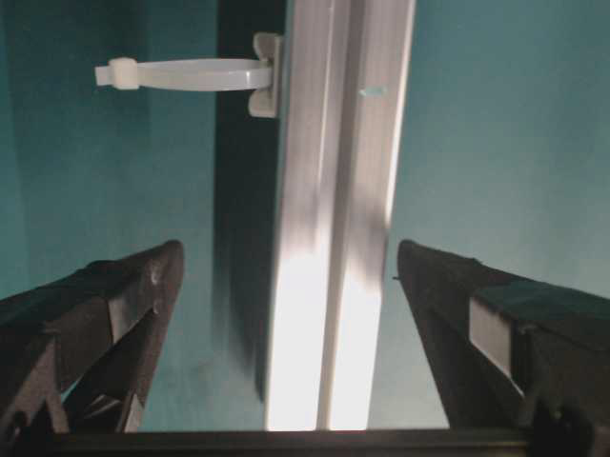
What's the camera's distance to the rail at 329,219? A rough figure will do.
0.15 m.

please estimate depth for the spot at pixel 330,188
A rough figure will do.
0.15 m.

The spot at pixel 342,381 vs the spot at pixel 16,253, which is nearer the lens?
The spot at pixel 342,381.

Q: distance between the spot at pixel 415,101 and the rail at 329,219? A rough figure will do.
0.07 m.

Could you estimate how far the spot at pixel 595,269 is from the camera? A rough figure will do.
0.21 m.

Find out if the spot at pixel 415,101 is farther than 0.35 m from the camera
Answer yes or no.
No.

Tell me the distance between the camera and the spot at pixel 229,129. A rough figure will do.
0.19 m.

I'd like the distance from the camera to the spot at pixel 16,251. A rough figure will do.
0.21 m.

